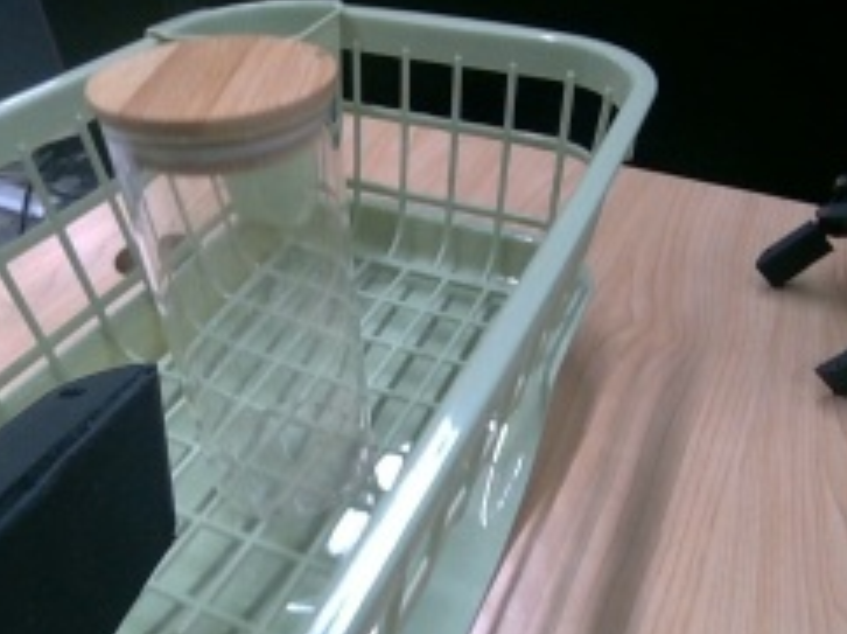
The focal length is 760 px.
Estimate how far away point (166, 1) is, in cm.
155.3
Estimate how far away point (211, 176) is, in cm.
19.4
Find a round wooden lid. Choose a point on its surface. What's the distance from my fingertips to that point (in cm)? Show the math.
Where the fingertips would meet: pixel (512, 397), depth ≈ 11.4 cm
Round wooden lid: pixel (232, 89), depth ≈ 19.9 cm
Forward = object depth - fingertip depth = 19.9 - 11.4 = 8.5 cm
Right of the fingertips ≈ -6.6 cm
Down from the fingertips ≈ -7.5 cm
Total distance = √(forward² + right² + down²) = √(8.5² + (-6.6)² + (-7.5)²) = 13.1 cm
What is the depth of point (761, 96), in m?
1.333
